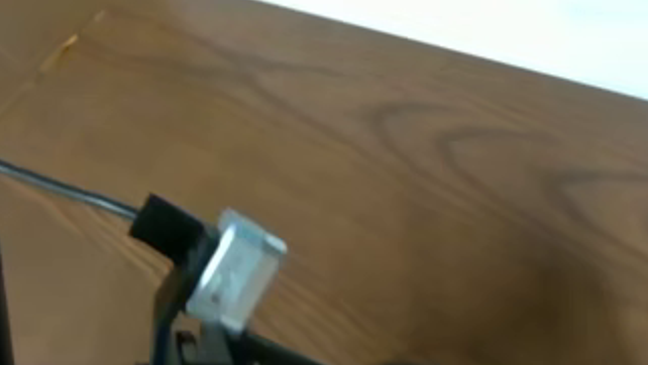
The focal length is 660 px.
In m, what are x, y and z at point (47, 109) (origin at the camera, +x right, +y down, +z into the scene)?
(-0.357, -0.092, 0.913)

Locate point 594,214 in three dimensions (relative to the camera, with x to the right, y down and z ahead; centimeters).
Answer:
(21.3, 2.5, 49.4)

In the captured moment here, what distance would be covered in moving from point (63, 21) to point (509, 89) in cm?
64.0

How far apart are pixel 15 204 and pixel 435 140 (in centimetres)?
51.6

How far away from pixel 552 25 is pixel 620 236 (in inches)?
7.36

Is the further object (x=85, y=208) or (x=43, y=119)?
(x=43, y=119)

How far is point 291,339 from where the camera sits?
1.790 feet

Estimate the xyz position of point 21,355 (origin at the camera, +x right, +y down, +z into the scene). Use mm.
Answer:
(-296, 172, 669)

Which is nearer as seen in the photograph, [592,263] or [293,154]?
[592,263]

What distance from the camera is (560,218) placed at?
505mm

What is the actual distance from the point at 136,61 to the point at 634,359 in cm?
70.7

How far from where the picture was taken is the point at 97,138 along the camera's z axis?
828 mm

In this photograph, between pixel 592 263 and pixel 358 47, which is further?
pixel 358 47

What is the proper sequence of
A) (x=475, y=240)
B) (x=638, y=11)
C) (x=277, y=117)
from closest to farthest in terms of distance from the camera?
1. (x=638, y=11)
2. (x=475, y=240)
3. (x=277, y=117)

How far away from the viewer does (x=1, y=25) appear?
0.902 metres

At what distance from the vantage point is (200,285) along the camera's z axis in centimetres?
25.9

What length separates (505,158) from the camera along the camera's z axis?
0.561 metres

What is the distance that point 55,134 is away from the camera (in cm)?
87.0

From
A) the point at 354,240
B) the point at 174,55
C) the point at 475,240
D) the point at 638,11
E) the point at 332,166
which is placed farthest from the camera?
the point at 174,55

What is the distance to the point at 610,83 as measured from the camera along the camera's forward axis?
547 mm

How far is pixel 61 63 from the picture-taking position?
3.171 feet

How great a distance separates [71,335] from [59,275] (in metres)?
0.083

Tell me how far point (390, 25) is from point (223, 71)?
21.6 cm
